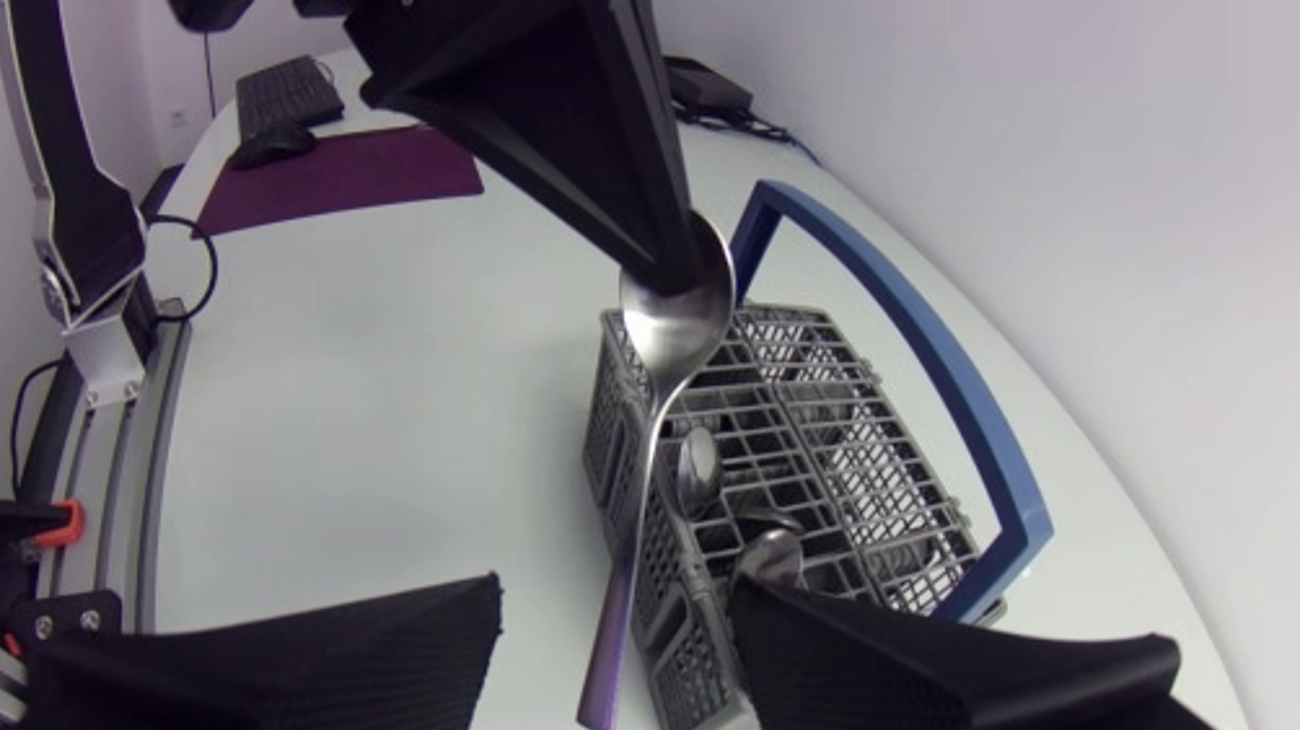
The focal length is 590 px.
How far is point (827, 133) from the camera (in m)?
0.85
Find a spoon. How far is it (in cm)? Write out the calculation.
Position in the image: (695, 456)
Edges: (699, 428), (699, 511)
Apparent size = 511 - 428 = 83 px
Actual size: about 3.3 cm
Depth = focal length * actual size / apparent size = 590 * 3.3 / 83 = 23.5 cm
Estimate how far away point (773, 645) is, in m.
0.09
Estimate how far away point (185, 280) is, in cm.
45.5
